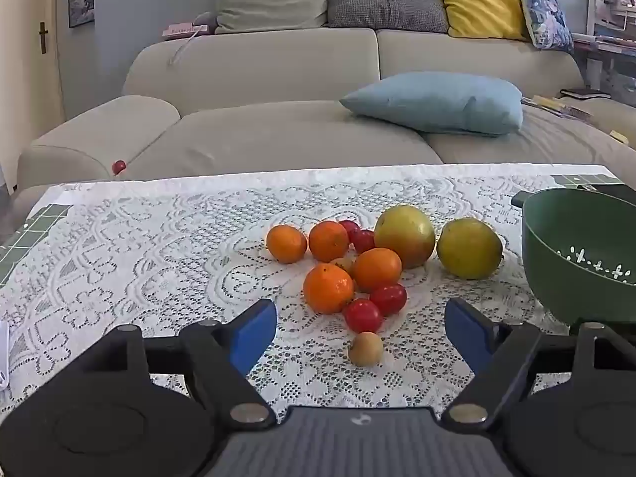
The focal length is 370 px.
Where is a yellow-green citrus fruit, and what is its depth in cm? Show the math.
Pixel: (469, 249)
Endpoints: (457, 277), (481, 221)
Apparent size = √((481 − 457)² + (277 − 221)²) = 61 px
Actual size ≈ 6.2 cm
Distance from the camera = focal length × actual size / apparent size = 370 × 6.2 / 61 = 37.6 cm
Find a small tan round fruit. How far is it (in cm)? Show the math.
Pixel: (366, 349)
Endpoints: (348, 351), (383, 347)
Apparent size = √((383 − 348)² + (351 − 347)²) = 35 px
Actual size ≈ 2.7 cm
Distance from the camera = focal length × actual size / apparent size = 370 × 2.7 / 35 = 28.5 cm
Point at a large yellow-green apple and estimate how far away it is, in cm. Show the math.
Pixel: (404, 235)
Endpoints: (381, 214), (430, 255)
Apparent size = √((430 − 381)² + (255 − 214)²) = 64 px
Actual size ≈ 6.7 cm
Distance from the camera = focal length × actual size / apparent size = 370 × 6.7 / 64 = 38.7 cm
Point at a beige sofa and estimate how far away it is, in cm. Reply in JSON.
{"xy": [278, 83], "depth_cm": 125.3}
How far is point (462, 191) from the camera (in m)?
0.581
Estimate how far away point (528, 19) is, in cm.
133.5
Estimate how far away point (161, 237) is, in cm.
44.4
